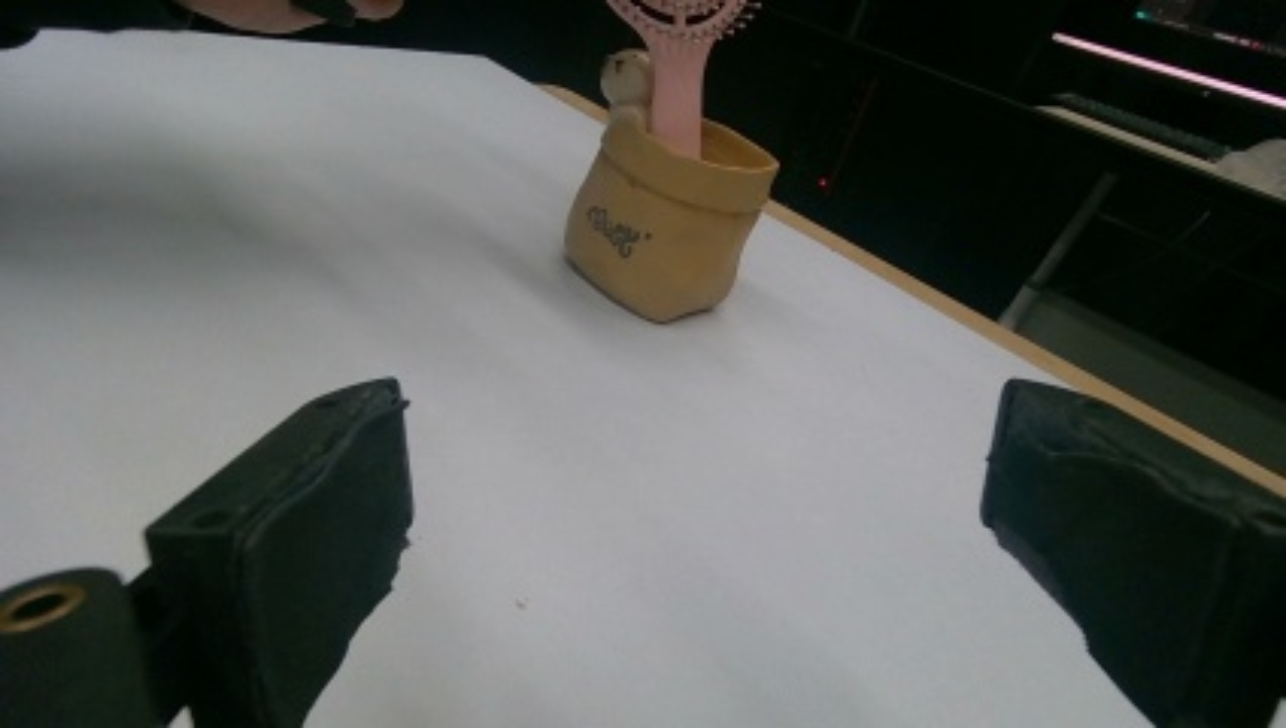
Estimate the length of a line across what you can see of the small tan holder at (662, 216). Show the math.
Physical size ≈ 7.5 cm
Edge pixels: (587, 180), (740, 246)
Size in the image = √((740 − 587)² + (246 − 180)²) = 167 px
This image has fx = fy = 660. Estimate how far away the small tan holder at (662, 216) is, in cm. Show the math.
Distance from the camera = focal length × physical size / size in the image = 660 × 7.5 / 167 = 29.6 cm
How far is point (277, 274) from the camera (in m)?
0.252
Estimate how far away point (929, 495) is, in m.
0.252
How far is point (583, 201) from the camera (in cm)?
30.3
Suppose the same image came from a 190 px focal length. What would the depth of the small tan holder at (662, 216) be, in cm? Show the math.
Distance from the camera = focal length × physical size / size in the image = 190 × 7.5 / 167 = 8.5 cm
